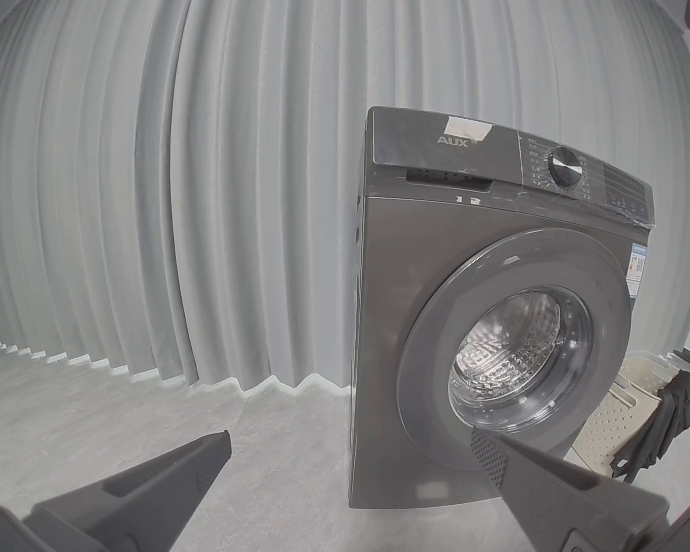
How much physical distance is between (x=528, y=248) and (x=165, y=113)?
1.09 m

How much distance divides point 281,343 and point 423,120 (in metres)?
0.86

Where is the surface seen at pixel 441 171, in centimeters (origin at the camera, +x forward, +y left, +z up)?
(31.2, -12.4, 13.7)

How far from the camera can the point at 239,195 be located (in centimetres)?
83.4

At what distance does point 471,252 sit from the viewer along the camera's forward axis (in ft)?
1.13

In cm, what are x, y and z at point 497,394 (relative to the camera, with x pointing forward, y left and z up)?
(46.2, -32.9, -24.6)

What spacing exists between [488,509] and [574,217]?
730 millimetres

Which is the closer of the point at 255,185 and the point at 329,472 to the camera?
the point at 329,472

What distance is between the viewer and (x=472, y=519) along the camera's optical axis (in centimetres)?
43.7

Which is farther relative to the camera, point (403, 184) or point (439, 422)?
point (439, 422)

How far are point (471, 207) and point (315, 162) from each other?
0.63 meters

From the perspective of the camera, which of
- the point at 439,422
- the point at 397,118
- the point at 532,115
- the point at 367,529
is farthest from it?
the point at 532,115

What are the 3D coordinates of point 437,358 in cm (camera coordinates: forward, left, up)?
(35.5, -13.9, -12.0)

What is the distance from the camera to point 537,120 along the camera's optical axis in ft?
2.57

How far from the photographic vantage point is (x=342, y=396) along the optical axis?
3.164 ft

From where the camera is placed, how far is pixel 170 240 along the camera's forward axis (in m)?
0.81

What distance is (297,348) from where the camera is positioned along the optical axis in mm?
953

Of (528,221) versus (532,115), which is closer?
(528,221)

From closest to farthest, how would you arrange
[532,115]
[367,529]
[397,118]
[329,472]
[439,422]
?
[397,118]
[439,422]
[367,529]
[329,472]
[532,115]

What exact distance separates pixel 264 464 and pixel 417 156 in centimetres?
85.1

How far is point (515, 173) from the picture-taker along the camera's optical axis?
308 millimetres

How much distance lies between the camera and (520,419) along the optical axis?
0.41m

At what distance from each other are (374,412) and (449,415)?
13.3cm
